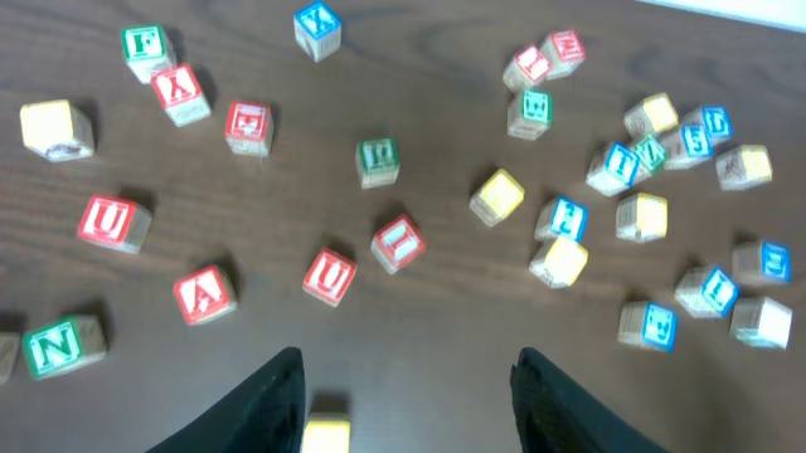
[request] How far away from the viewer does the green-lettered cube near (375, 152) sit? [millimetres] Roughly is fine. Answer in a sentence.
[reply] The depth is 332 millimetres.
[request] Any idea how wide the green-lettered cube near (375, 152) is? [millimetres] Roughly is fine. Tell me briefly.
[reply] Something like 34 millimetres.
